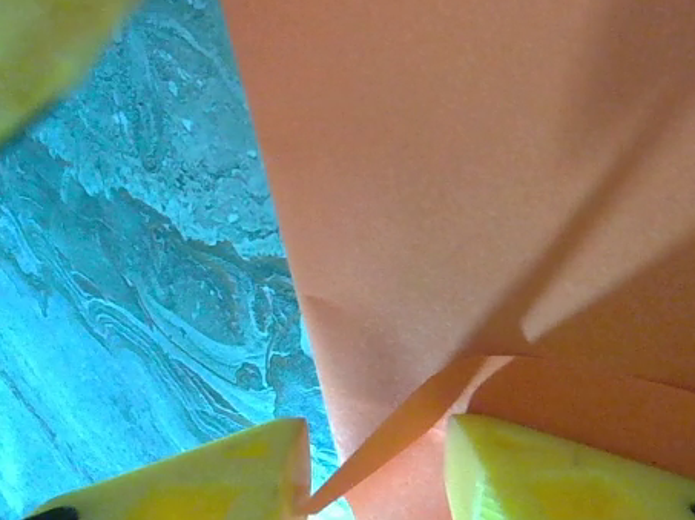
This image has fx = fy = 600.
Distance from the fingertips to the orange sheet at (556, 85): 0.06m.
